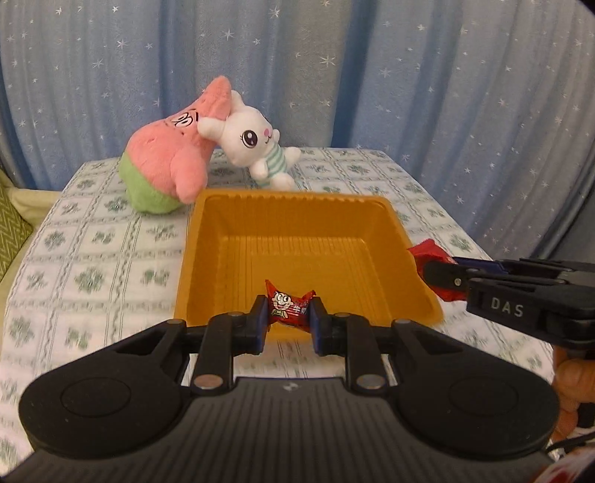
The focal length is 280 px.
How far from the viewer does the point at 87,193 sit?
1.421 feet

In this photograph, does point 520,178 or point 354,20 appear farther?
point 520,178

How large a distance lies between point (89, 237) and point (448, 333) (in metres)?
0.540

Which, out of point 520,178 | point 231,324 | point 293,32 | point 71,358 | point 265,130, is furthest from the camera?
point 520,178

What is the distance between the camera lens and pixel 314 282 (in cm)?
34.9

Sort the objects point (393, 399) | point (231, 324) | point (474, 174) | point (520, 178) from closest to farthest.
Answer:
point (393, 399), point (231, 324), point (474, 174), point (520, 178)

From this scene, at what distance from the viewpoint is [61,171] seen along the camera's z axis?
782 millimetres

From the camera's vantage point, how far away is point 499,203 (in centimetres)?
91.2

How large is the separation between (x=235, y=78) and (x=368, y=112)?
1.191ft

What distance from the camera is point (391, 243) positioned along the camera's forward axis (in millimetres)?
355

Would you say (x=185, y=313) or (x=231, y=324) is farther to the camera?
(x=185, y=313)

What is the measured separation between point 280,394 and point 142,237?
0.383 metres

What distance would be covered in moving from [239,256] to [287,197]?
101 millimetres

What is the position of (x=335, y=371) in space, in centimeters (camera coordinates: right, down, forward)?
(4.8, 14.4, 26.5)

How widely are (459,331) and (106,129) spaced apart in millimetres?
976

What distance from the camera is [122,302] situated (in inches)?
11.28

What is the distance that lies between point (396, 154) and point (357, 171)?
0.259 meters

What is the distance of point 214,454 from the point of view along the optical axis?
0.124 feet

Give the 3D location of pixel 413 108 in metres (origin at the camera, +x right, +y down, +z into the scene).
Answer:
(0.351, -0.361, 0.673)

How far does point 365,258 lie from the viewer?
391 millimetres

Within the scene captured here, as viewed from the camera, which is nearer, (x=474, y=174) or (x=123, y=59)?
(x=123, y=59)

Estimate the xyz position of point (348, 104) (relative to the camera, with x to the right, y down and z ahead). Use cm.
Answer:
(15.7, -35.3, 67.7)

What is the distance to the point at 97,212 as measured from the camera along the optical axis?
0.397m
